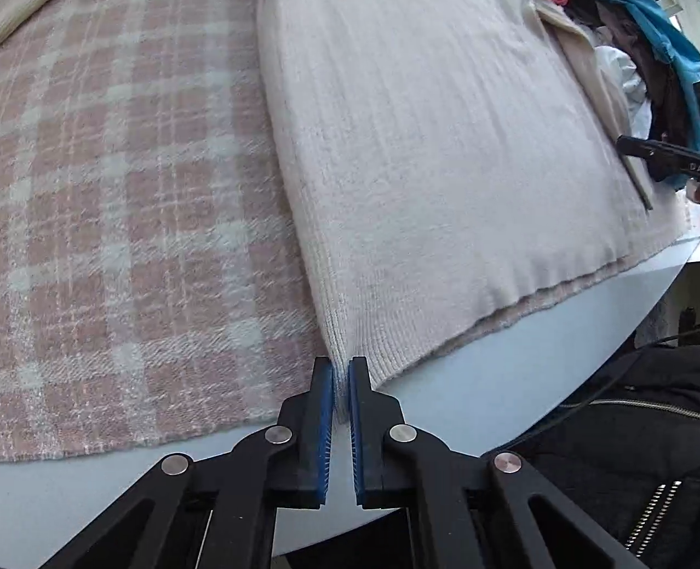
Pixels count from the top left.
**Question:** Say which is nearer to the lens: the spot at pixel (268, 459) or the spot at pixel (245, 40).
**Answer:** spot at pixel (268, 459)

**Question:** Depth estimate for the spot at pixel (245, 198), please. Answer in centimetres. Leave out the unit.
**Answer:** 12.9

**Question:** depth from camera for the spot at pixel (556, 98)
Answer in centimetres. Leave out the unit.
**Answer:** 24.1

**Question:** How far back is the spot at pixel (478, 318) relative to the spot at pixel (291, 432), as seen by the camera? Answer in centimetres. Leave out the unit.
**Answer:** 9.0

**Question:** Checking: how far is the spot at pixel (283, 494) from my camera right now? Answer in centimetres. Leave out the unit.
**Answer:** 6.5

